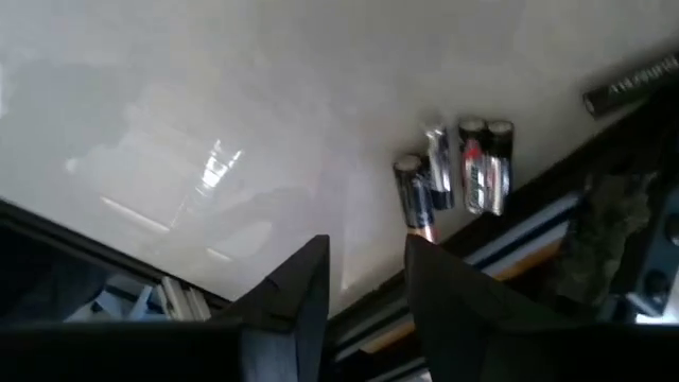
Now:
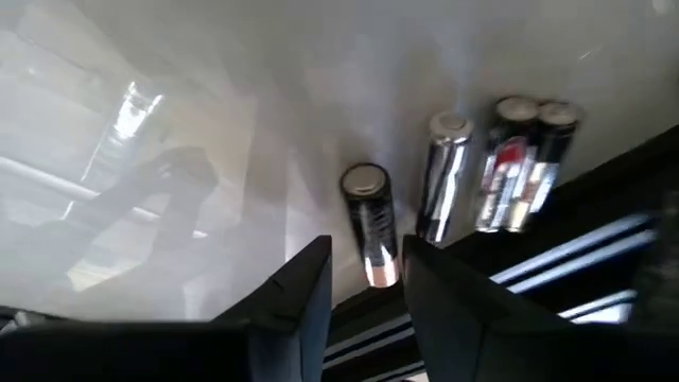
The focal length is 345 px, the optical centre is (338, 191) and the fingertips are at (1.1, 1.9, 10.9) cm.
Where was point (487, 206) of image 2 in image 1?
[469, 189]
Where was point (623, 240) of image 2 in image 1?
[571, 215]
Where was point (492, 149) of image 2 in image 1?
[462, 149]
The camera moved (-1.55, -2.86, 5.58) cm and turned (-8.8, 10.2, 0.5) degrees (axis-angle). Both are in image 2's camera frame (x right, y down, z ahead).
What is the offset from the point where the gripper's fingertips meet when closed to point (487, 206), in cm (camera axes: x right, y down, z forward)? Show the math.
Match in image 1: (469, 189)
Lens distortion: small
Corrected for the turn = (469, 189) rotated by (8.8, -10.2, -0.5) degrees = (403, 136)
Disparity in x = 403 − 487 = -84 px
Pixels from centre = 403 − 338 = 65 px
Depth = (focal length × move right − pixels from centre × move ahead) / disparity = (345 × (-1.55) − 65 × 5.58) / (-84) = (-534.75 − 362.7) / (-84) = -897.45 / (-84) = 10.7 cm
Right of the camera = (x − centre x) × depth / focal length = (487 − 338) × 10.7 / 345 = 4.6 cm
Down from the camera = (y − centre y) × depth / focal length = (206 − 191) × 10.7 / 345 = 0.5 cm
Offset = (right, down, depth) − fingertips = (4.6, 0.5, 10.7) − (1.1, 1.9, 10.9) = (3.5, -1.4, -0.2) cm
Between the fingers? maybe
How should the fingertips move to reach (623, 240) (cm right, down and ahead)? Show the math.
Match in image 1: (571, 215)
Lens distortion: small
Corrected for the turn = (571, 215) rotated by (8.8, -10.2, -0.5) degrees = (491, 160)
Disparity in x = 491 − 623 = -132 px
Pixels from centre = 491 − 338 = 153 px
Depth = (focal length × move right − pixels from centre × move ahead) / disparity = (345 × (-1.55) − 153 × 5.58) / (-132) = (-534.75 − 853.74) / (-132) = -1388.49 / (-132) = 10.5 cm
Right of the camera = (x − centre x) × depth / focal length = (623 − 338) × 10.5 / 345 = 8.7 cm
Down from the camera = (y − centre y) × depth / focal length = (240 − 191) × 10.5 / 345 = 1.5 cm
Offset = (right, down, depth) − fingertips = (8.7, 1.5, 10.5) − (1.1, 1.9, 10.9) = (7.6, -0.4, -0.4) cm
Between the fingers? no
